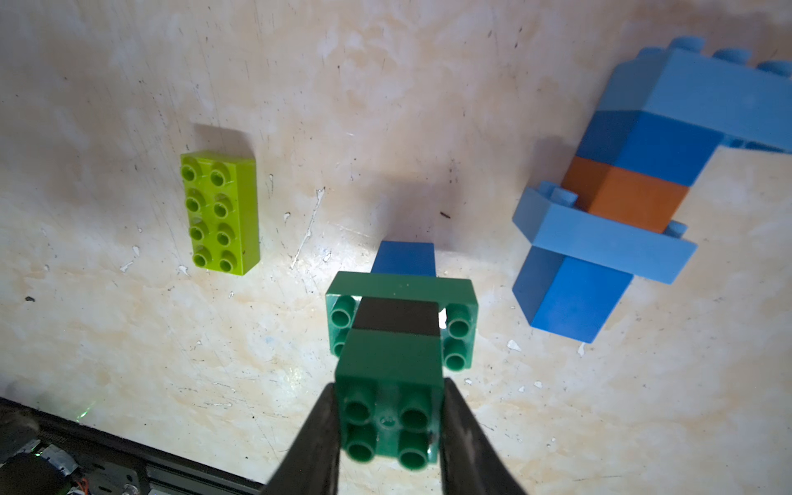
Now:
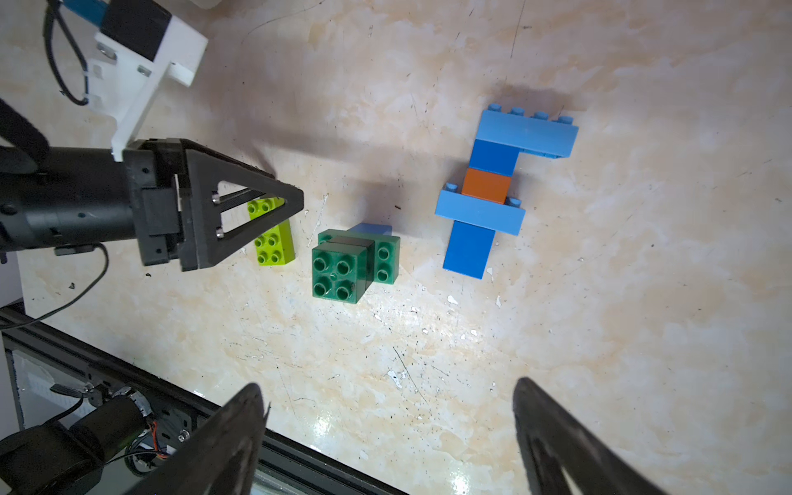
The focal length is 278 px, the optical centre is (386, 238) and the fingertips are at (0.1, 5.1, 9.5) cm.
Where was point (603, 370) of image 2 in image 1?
[702, 428]
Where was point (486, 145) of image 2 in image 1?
[659, 125]
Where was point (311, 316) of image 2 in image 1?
[300, 359]
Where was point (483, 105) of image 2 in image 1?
[627, 41]
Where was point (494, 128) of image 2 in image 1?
[689, 91]
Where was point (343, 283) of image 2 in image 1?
[414, 439]
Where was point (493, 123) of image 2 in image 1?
[690, 81]
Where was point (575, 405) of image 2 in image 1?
[653, 462]
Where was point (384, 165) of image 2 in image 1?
[427, 144]
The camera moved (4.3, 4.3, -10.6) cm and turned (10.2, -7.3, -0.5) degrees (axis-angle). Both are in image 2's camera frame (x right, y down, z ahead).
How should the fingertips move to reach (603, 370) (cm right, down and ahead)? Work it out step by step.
In image 1: (702, 428)
Lens distortion: small
Corrected for the turn = (702, 428) rotated by (-10.2, 7.3, 0.5) degrees = (870, 569)
Parallax in x = 870 − 603 = 267 px
Pixels from centre = 870 − 386 = 484 px
Depth = (focal length × move right − pixels from centre × move ahead) ÷ parallax = (278 × 4.3 − 484 × (-10.6)) ÷ 267 = (1195.4 − (-5130.4)) ÷ 267 = 6325.8 ÷ 267 = 23.7 cm
Right of the camera ≈ 18.6 cm
Down from the camera ≈ 10.6 cm
Offset = (right, down, depth) − fingertips = (18.6, 10.6, 23.7) − (0.1, 5.1, 9.5) = (18.5, 5.5, 14.2) cm
Is that point where the fingertips would close? no
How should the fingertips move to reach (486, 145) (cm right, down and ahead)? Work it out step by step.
In image 1: (659, 125)
Lens distortion: small
Corrected for the turn = (659, 125) rotated by (-10.2, 7.3, 0.5) degrees = (720, 170)
Parallax in x = 720 − 486 = 234 px
Pixels from centre = 720 − 386 = 334 px
Depth = (focal length × move right − pixels from centre × move ahead) ÷ parallax = (278 × 4.3 − 334 × (-10.6)) ÷ 234 = (1195.4 − (-3540.4)) ÷ 234 = 4735.8 ÷ 234 = 20.2 cm
Right of the camera ≈ 7.3 cm
Down from the camera ≈ -6.3 cm
Offset = (right, down, depth) − fingertips = (7.3, -6.3, 20.2) − (0.1, 5.1, 9.5) = (7.2, -11.4, 10.7) cm
Is that point where the fingertips would close? no
